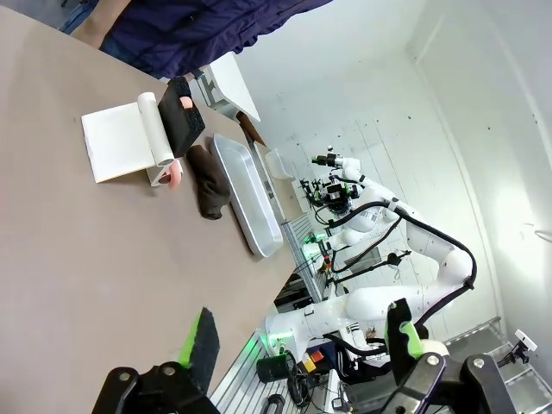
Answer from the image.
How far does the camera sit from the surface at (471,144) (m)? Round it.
Around 2.81 m.
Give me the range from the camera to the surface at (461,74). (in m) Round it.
About 2.39 m from the camera.
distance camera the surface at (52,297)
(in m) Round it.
Somewhere near 0.26 m.
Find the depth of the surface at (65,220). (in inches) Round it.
12 in or so.
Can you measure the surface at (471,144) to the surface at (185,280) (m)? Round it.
Around 3.37 m, point to point.
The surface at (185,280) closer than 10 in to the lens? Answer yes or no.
No.
